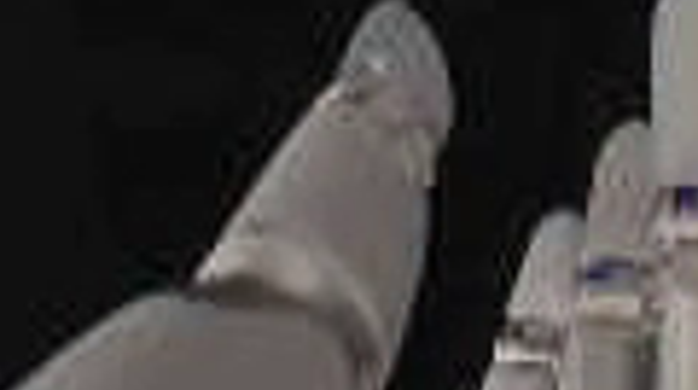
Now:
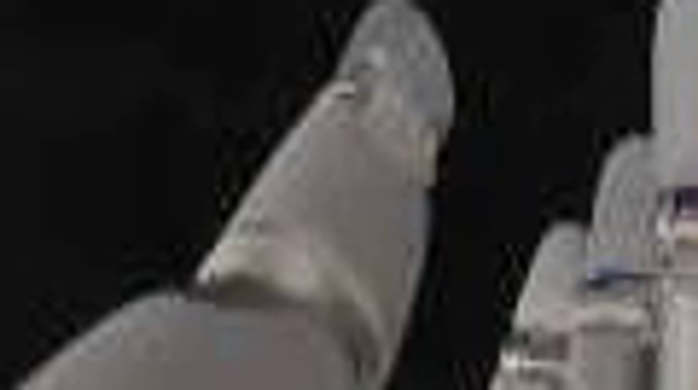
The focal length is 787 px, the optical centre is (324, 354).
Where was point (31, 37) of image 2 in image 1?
[72, 36]
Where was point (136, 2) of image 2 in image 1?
[176, 2]
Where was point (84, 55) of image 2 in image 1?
[124, 54]
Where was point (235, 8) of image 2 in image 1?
[276, 8]
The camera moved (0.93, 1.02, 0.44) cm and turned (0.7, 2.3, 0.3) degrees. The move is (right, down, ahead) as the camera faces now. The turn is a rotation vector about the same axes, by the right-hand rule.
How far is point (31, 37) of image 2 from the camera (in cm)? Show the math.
In image 1: (72, 36)
Lens distortion: too large to triangulate
Estimated depth ≈ 90.0 cm
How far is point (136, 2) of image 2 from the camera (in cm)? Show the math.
In image 1: (176, 2)
Lens distortion: too large to triangulate
Estimated depth ≈ 86.3 cm
